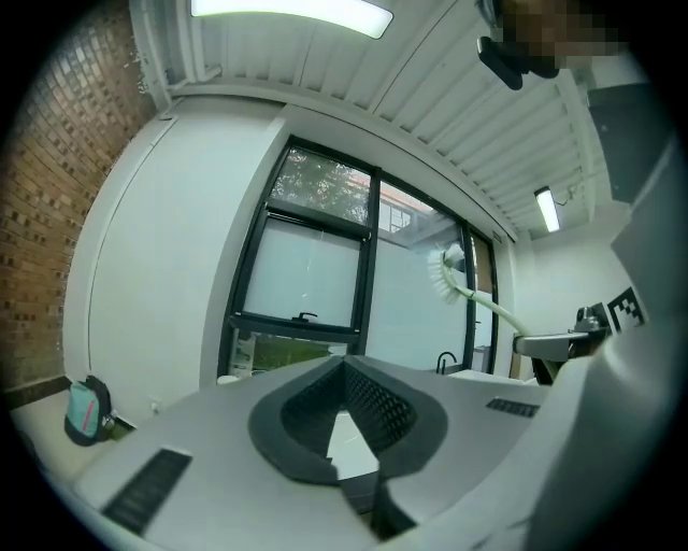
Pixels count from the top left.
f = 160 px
Input: How far is the surface at (376, 216) from me, looking through this camera?
Output: 5.2 feet.
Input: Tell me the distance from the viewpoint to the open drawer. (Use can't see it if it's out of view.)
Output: can't see it
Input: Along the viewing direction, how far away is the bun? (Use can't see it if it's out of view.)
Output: can't see it
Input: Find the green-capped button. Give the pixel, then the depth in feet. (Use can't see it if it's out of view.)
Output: can't see it
